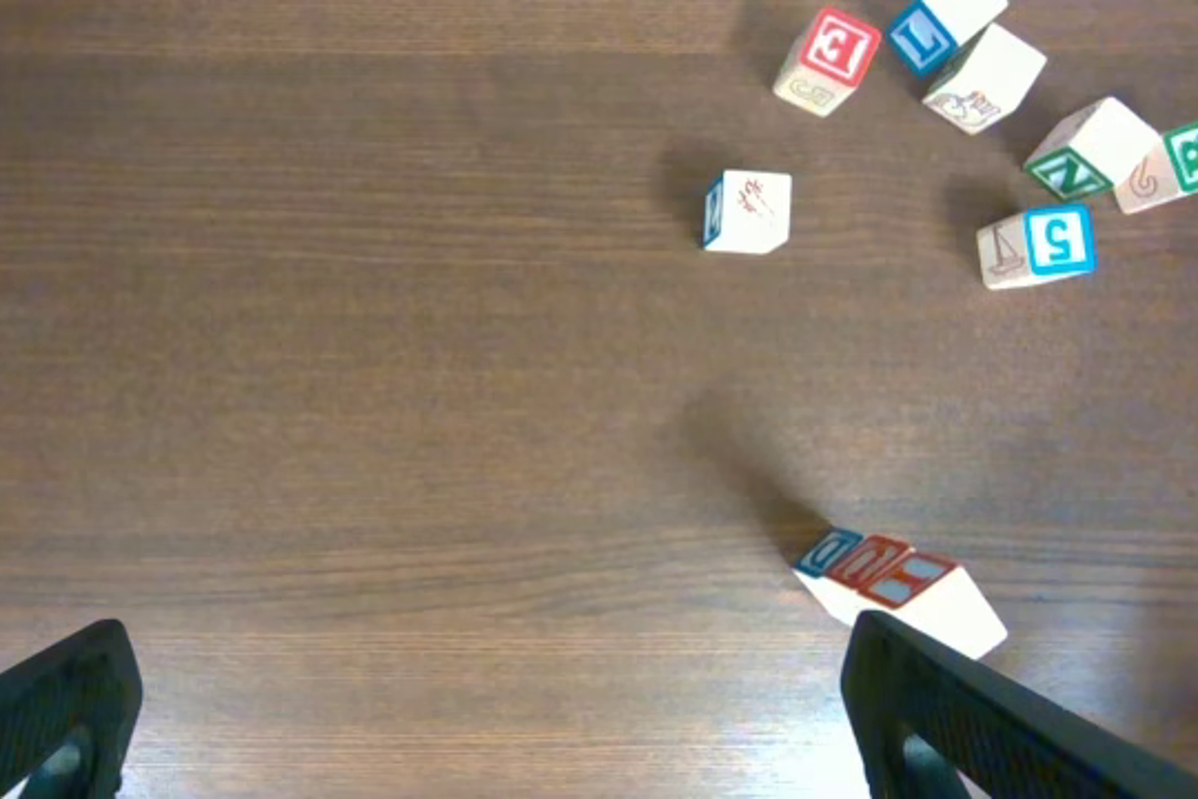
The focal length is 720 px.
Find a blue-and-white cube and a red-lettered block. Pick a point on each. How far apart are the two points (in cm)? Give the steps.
Blue-and-white cube: pixel (1039, 245), depth ≈ 32.5 cm
Red-lettered block: pixel (837, 45), depth ≈ 32.6 cm
Gap in the image plane ≈ 12.9 cm
Depth gap = 32.6 − 32.5 = 0.1 cm
Total distance = √(gap in the image plane² + depth gap²) = √(12.9² + 0.1²) = 12.9 cm
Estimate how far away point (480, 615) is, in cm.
34.4
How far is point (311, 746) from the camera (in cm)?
34.0
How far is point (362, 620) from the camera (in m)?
0.342
